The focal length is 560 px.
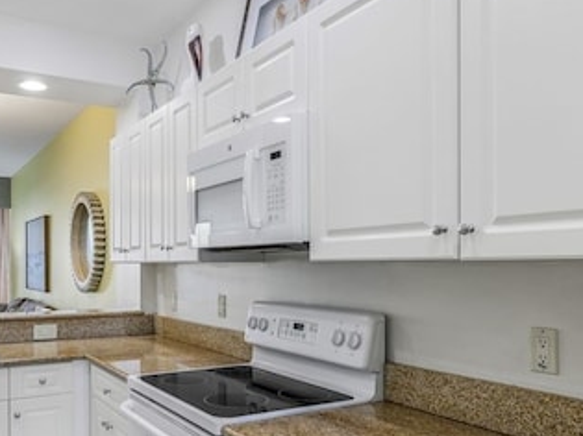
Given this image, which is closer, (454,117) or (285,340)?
(454,117)

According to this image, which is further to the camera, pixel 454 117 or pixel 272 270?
pixel 272 270

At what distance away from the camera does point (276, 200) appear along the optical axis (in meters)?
1.73

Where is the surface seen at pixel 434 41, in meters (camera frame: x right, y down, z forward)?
(0.30, -0.38, 1.33)

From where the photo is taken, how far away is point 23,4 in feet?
9.11

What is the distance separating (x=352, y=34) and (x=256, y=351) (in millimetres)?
1277

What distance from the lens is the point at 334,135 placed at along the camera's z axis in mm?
1588

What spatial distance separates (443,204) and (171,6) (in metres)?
2.18

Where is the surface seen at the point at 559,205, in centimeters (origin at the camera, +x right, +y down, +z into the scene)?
(47, -1, 108)

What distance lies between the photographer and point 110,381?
2300 mm

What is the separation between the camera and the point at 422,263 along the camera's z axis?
1.75 metres

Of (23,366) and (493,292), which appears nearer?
(493,292)

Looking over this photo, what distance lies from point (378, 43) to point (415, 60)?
14 centimetres

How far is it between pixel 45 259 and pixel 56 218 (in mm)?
594

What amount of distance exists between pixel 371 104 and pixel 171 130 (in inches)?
50.7

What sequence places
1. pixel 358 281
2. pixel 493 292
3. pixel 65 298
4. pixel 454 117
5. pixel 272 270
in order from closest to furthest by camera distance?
pixel 454 117
pixel 493 292
pixel 358 281
pixel 272 270
pixel 65 298

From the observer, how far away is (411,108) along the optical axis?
137cm

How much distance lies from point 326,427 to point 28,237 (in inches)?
243

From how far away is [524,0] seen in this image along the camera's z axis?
117cm

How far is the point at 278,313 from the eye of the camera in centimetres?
215

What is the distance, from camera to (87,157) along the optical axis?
15.7ft

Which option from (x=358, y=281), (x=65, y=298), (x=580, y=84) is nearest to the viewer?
(x=580, y=84)

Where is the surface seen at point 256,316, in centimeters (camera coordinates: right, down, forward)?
(-15, 41, 226)
